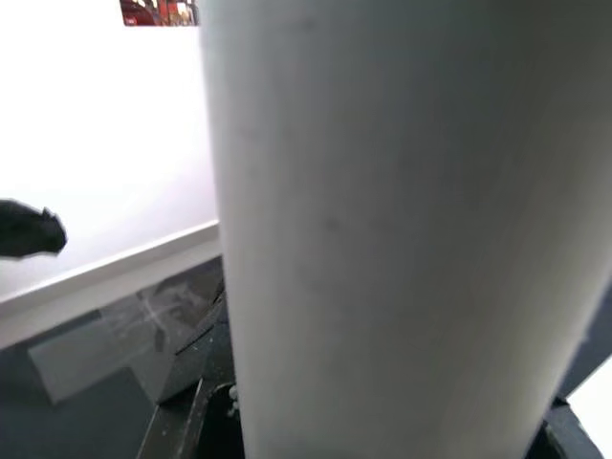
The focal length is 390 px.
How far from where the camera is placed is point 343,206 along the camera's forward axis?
0.139ft

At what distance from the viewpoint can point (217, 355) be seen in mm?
66

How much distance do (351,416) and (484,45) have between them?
4.9 centimetres

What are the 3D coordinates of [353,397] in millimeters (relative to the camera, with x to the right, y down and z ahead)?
(6, 24, 54)

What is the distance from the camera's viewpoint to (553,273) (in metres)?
0.044

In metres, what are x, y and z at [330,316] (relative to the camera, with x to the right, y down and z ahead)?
(0.003, 0.011, 0.049)

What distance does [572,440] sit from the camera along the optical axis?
6.1 centimetres

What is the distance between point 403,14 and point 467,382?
45 mm

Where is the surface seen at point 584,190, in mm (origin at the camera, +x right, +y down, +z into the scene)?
(29, -4, 40)

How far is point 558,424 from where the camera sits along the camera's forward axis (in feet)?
0.205

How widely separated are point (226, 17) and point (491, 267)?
39mm

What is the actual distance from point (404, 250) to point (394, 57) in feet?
0.065

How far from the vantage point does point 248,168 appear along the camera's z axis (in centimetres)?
4.6

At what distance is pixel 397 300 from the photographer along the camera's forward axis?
0.150 ft

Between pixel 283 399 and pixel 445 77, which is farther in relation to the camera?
pixel 283 399

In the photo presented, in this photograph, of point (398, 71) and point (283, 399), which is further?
point (283, 399)

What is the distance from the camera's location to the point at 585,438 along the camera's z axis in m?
0.062

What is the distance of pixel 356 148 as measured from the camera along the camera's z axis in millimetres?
40

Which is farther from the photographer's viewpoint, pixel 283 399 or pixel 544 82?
pixel 283 399

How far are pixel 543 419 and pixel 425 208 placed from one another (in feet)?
0.154
